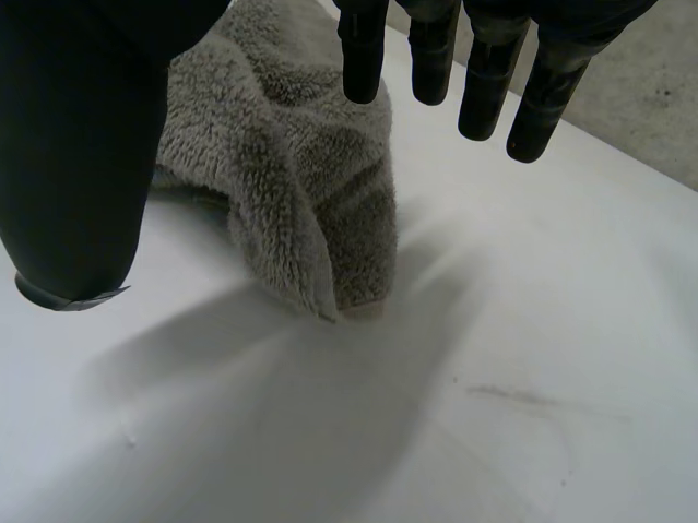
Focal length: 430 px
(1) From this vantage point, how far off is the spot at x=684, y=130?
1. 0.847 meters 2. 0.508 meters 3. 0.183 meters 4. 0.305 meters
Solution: 2.
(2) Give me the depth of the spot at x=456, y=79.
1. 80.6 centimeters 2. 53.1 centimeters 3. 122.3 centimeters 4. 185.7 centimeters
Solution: 2.
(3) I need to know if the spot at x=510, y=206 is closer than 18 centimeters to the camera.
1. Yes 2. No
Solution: 2.
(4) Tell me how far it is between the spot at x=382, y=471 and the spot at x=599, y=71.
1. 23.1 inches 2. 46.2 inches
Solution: 1.
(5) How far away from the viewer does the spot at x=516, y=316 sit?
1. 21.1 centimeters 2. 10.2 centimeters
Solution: 1.
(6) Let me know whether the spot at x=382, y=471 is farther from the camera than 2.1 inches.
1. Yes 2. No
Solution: 1.
